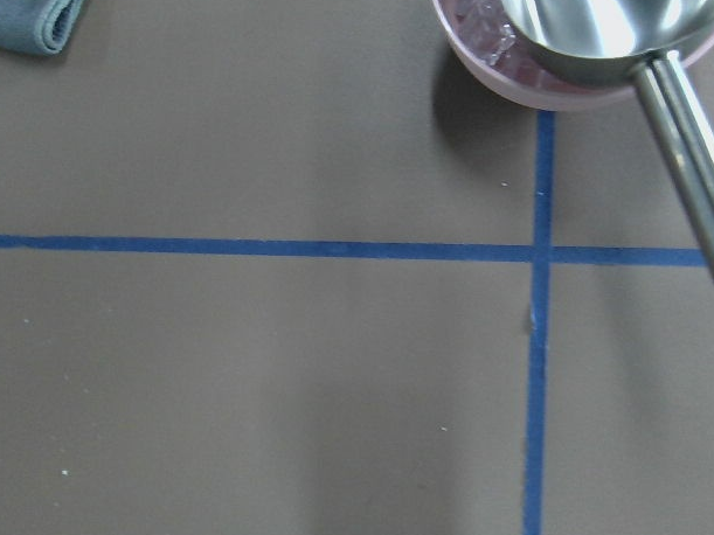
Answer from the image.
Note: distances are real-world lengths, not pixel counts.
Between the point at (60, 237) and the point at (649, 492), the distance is 40 cm.
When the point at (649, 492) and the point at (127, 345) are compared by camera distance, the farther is the point at (127, 345).
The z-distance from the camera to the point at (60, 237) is 38 cm.
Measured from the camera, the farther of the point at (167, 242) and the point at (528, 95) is the point at (167, 242).
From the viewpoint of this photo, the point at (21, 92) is 39 cm away.
